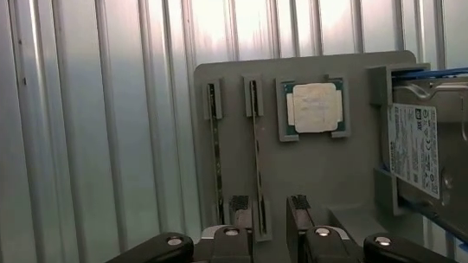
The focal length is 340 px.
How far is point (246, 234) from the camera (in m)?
0.107
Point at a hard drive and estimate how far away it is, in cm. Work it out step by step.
Position in the image: (460, 172)
Endpoints: (455, 77), (458, 237)
Size in pixels = sqrt((458 - 455)^2 + (237 - 77)^2) = 160 px
True size ≈ 9.8 cm
Depth = focal length * true size / size in pixels = 340 * 9.8 / 160 = 20.8 cm
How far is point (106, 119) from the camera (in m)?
0.317
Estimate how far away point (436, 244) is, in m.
0.333
